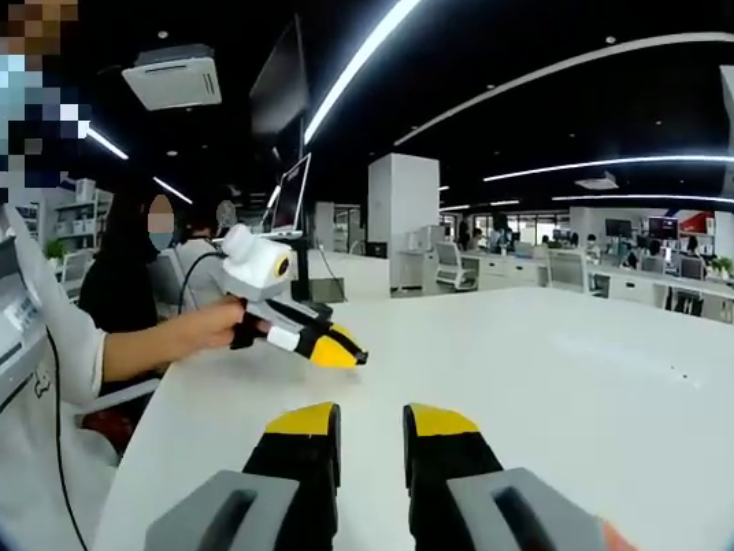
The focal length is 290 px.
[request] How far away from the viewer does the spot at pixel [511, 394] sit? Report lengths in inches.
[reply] Depth: 10.6 in.
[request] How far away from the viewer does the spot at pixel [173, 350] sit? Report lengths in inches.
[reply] Depth: 11.1 in.
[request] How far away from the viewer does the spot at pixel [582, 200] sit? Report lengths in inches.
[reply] Depth: 168.4 in.
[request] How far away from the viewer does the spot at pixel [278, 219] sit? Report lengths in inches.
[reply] Depth: 41.1 in.
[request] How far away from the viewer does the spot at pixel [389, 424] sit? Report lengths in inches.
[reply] Depth: 9.2 in.
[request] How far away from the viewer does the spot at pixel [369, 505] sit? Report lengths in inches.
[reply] Depth: 5.5 in.
